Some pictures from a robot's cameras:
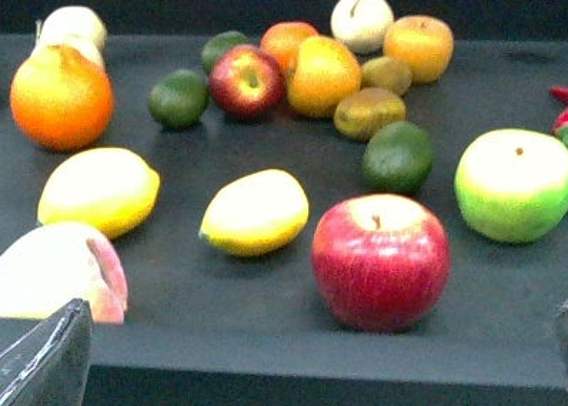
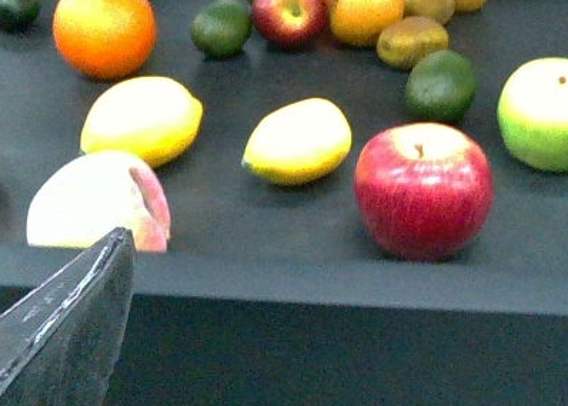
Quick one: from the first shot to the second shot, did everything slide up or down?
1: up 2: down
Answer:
1
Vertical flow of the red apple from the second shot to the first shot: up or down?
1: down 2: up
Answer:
1
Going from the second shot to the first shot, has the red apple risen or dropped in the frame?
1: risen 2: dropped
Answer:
2
